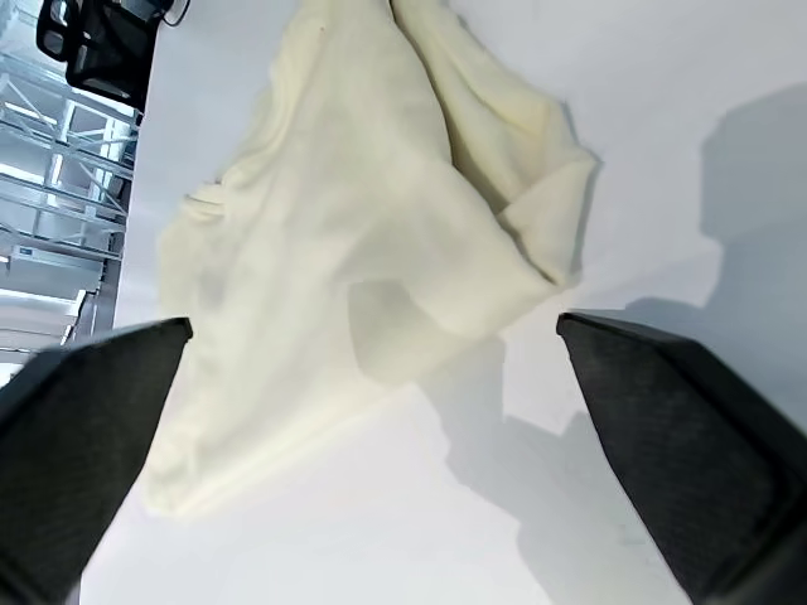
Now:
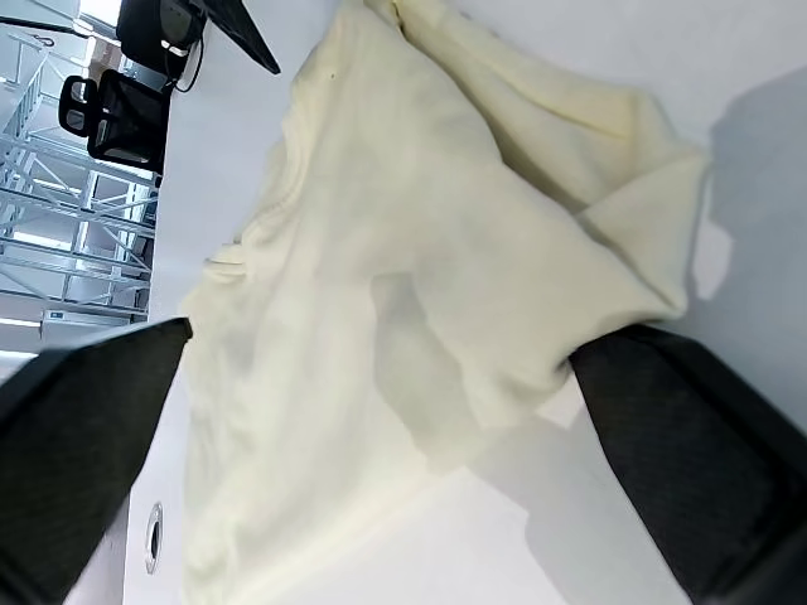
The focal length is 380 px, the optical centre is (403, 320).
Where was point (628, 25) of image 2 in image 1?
[568, 34]
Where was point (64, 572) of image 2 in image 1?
on the gripper
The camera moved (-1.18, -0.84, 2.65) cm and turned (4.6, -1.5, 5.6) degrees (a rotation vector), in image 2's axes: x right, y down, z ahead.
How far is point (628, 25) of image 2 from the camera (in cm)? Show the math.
Same point in image 1: (568, 34)
Lens distortion: small
Without the rotation = (568, 34) rotated by (-4.6, 1.5, -5.6) degrees = (544, 62)
Disparity in x = 544 − 628 = -84 px
Pixels from centre = 544 − 403 = 141 px
Depth = (focal length × move right − pixels from centre × move ahead) ÷ disparity = (380 × (-1.18) − 141 × 2.65) ÷ (-84) = (-448.4 − 373.65) ÷ (-84) = -822.05 ÷ (-84) = 9.8 cm
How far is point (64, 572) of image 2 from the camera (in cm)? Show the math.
Same point in image 1: it moves with the camera, so can't triangulate
Depth by eye ≈ 5.8 cm
